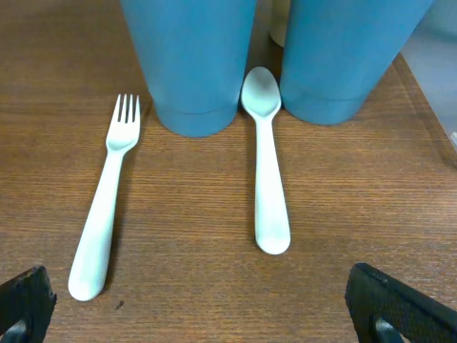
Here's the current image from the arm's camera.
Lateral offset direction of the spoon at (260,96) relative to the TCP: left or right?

right

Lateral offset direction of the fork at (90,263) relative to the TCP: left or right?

left

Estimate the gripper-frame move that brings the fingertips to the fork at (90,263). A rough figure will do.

left: 7 centimeters / down: 6 centimeters / forward: 7 centimeters

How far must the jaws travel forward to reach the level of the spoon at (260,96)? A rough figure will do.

19 centimeters

